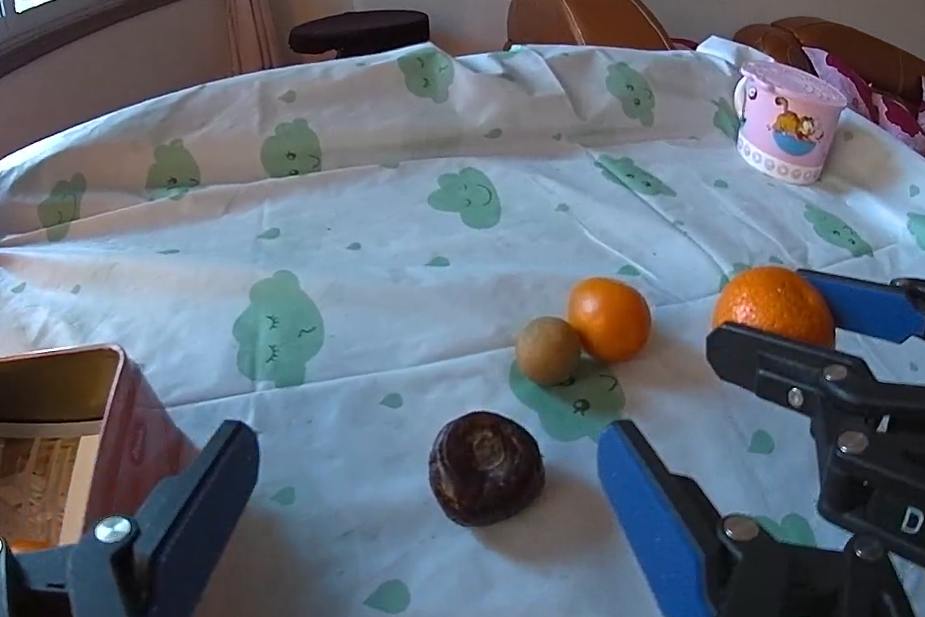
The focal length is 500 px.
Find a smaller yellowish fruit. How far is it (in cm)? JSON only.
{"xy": [546, 348], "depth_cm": 18.4}
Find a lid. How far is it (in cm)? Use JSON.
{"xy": [799, 84], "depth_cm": 30.4}
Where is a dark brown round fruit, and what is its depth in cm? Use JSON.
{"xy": [483, 466], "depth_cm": 14.4}
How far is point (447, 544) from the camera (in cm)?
14.4
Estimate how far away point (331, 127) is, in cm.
34.2
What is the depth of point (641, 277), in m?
0.242
